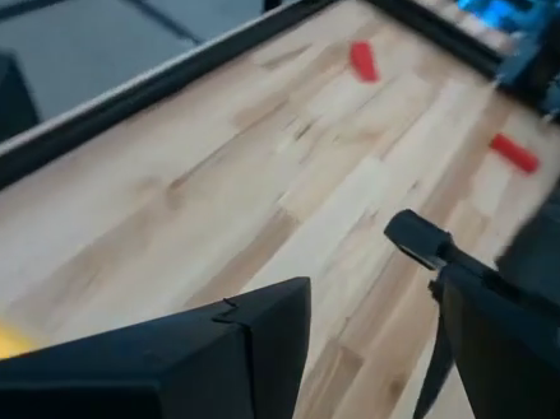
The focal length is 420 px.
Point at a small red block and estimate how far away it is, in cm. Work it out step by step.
Position in the image: (518, 154)
Endpoints: (494, 139), (537, 167)
Apparent size = sqrt((537 - 494)**2 + (167 - 139)**2) = 51 px
True size ~ 7.5 cm
Depth = focal length * true size / apparent size = 420 * 7.5 / 51 = 61.8 cm
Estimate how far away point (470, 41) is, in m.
0.758
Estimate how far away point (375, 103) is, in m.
0.602
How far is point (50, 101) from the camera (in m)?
1.468
